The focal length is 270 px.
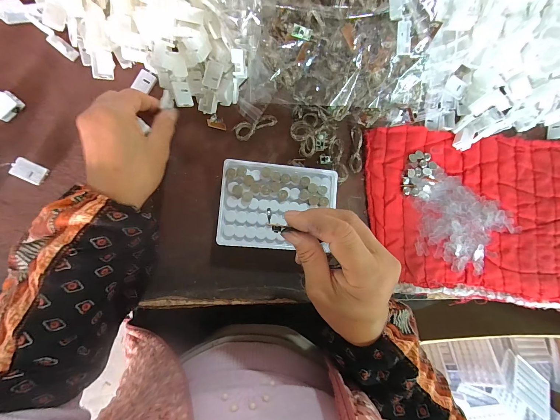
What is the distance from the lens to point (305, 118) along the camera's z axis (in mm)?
342

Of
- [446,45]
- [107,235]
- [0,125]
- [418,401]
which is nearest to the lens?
[107,235]

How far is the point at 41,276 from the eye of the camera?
20.9 cm

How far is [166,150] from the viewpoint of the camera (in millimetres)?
273

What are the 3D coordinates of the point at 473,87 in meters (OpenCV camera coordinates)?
(0.252, -0.159, 0.353)

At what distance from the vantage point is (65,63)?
1.001ft

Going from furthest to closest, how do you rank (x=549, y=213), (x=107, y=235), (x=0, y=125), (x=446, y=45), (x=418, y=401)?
(x=549, y=213) > (x=446, y=45) > (x=0, y=125) > (x=418, y=401) > (x=107, y=235)

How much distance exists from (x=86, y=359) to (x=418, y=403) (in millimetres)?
305

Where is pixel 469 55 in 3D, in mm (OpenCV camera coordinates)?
(236, -193, 339)

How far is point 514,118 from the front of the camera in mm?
370

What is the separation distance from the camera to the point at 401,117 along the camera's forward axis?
342mm

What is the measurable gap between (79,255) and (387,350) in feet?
0.87

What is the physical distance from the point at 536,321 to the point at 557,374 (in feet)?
0.54

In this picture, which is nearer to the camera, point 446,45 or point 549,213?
point 446,45

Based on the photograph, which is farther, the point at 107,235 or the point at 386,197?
the point at 386,197

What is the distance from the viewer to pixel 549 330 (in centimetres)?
67.8

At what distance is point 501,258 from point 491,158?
0.442 feet

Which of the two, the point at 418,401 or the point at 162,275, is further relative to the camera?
the point at 162,275

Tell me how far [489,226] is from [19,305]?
50.3cm

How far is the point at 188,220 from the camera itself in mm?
315

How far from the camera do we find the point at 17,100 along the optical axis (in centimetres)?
29.1

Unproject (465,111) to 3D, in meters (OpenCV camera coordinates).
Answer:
(0.247, -0.131, 0.360)

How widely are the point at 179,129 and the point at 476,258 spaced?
1.335ft
